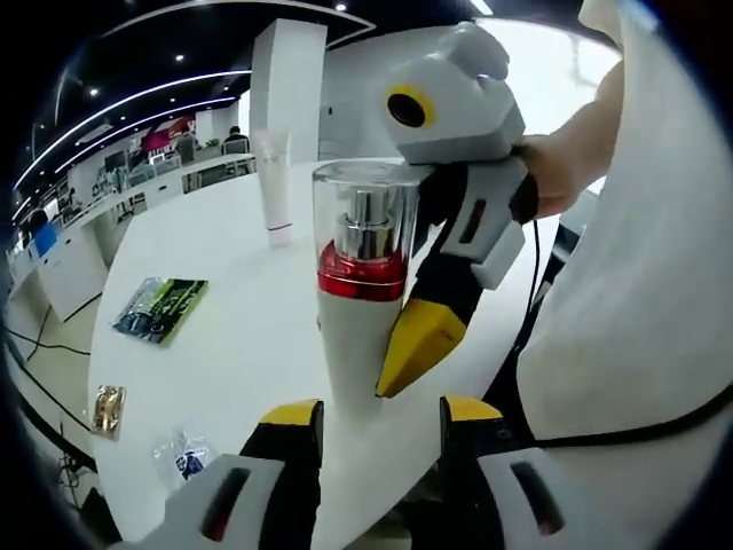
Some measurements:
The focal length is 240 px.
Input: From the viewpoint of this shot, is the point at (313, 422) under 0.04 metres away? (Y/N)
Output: N
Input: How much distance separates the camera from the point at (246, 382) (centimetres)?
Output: about 17.6 centimetres
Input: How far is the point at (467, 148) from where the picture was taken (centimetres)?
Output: about 10.2 centimetres
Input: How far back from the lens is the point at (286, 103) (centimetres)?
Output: about 196.7 centimetres
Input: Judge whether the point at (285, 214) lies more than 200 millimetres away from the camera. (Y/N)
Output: Y
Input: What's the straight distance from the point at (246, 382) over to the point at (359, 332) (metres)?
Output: about 0.143 metres
